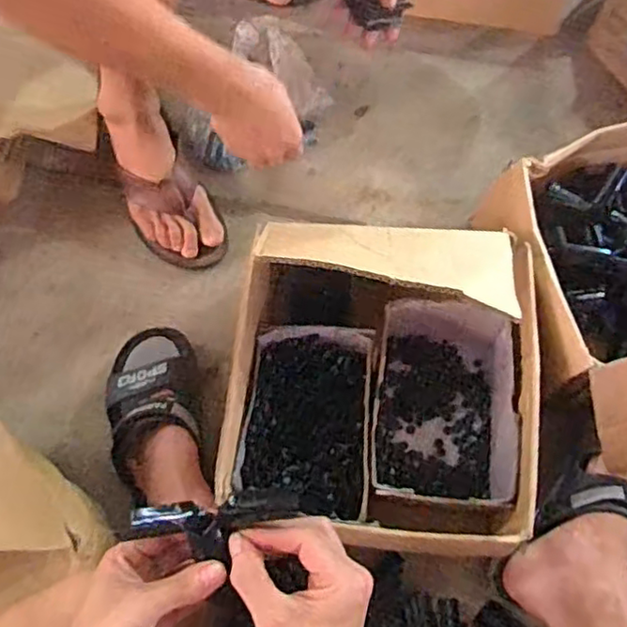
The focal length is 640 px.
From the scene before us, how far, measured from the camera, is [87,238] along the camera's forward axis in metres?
0.866

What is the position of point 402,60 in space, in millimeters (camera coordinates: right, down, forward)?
(135, -385, 981)

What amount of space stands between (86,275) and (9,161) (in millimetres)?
189

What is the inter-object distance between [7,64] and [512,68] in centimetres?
70.8

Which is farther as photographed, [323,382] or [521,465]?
[323,382]

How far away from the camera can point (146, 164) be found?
0.809 m

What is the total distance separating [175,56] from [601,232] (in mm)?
523

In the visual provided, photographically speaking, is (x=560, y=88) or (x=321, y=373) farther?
(x=560, y=88)

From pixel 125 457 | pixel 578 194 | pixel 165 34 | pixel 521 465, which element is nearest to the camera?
pixel 165 34

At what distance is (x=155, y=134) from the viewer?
0.796 m

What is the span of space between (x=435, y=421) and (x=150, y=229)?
0.434 meters

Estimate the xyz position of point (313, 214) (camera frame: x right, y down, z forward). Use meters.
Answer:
(0.001, -0.134, 0.873)

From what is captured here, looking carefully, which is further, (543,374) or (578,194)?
(578,194)

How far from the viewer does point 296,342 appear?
711mm

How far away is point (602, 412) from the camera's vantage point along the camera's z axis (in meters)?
0.615

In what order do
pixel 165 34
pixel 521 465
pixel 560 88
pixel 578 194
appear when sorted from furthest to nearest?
pixel 560 88 > pixel 578 194 > pixel 521 465 > pixel 165 34

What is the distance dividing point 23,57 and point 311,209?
1.374ft

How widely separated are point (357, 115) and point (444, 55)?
0.591 ft

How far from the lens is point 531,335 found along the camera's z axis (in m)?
0.660

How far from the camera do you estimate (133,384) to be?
2.406ft

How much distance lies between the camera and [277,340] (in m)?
0.708

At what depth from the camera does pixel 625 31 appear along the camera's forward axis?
2.961 ft

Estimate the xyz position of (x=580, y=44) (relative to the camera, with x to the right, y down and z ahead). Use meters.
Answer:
(0.405, -0.408, 0.976)
